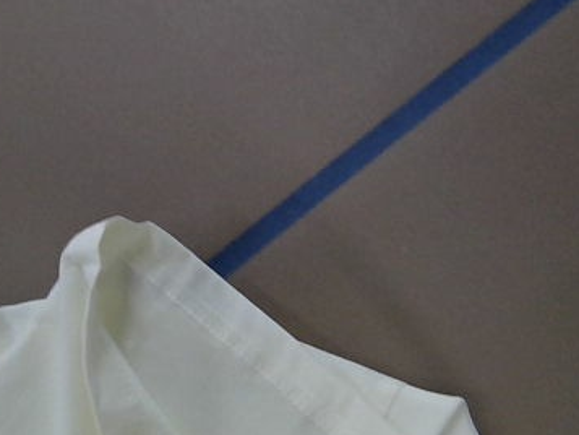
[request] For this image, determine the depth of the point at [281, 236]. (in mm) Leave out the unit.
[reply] 293
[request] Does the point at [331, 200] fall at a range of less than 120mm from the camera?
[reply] No.
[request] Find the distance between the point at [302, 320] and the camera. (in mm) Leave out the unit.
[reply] 286
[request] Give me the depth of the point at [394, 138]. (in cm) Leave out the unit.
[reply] 29.4
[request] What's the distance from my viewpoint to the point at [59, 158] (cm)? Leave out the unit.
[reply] 31.1
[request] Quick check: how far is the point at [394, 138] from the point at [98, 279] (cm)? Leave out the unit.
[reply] 12.8
